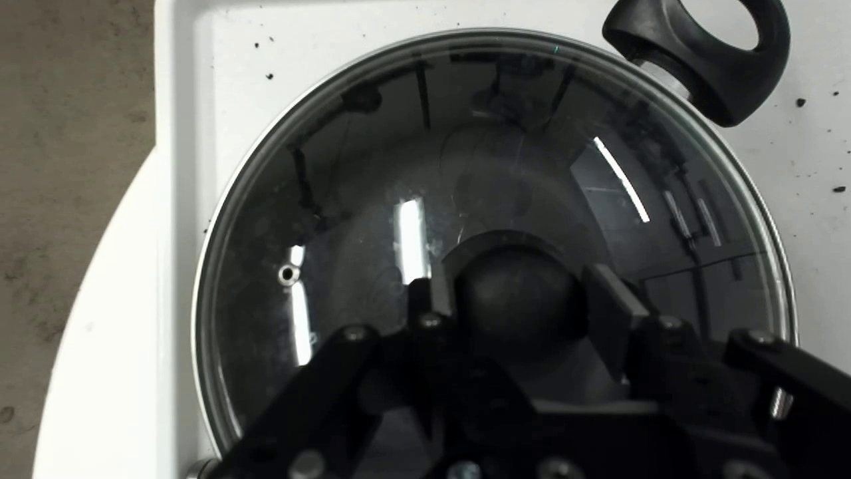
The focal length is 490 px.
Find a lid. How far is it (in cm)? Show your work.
Position in the image: (488, 130)
Endpoints: (200, 268), (735, 161)
Apparent span = sqrt((735 - 200)^2 + (268 - 161)^2) = 546 px
Actual span: about 22.4 cm
Depth = focal length * actual span / apparent span = 490 * 22.4 / 546 = 20.1 cm
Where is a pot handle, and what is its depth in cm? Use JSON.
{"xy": [728, 75], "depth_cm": 22.3}
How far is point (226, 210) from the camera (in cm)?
20.6
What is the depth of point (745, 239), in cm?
19.9
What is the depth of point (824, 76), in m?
0.34
